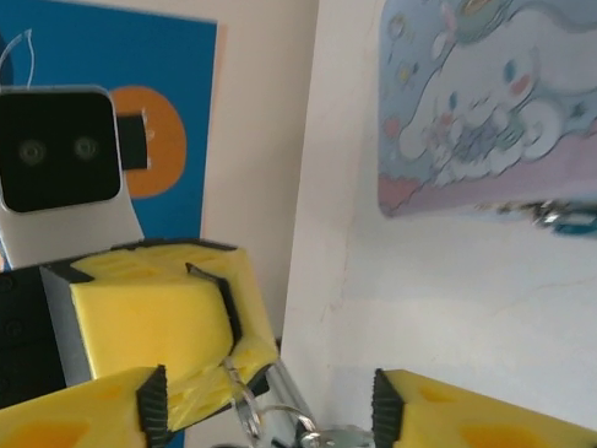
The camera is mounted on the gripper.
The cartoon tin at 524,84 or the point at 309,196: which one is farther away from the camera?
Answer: The point at 309,196
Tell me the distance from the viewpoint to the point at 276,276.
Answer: Approx. 77.8 cm
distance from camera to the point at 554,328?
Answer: Approx. 24.8 cm
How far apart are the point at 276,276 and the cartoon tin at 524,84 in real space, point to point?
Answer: Approx. 63.1 cm
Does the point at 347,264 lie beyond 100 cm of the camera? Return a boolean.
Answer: False
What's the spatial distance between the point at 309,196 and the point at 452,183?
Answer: Approx. 43.5 cm
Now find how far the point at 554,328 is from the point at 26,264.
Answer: Approx. 24.1 cm
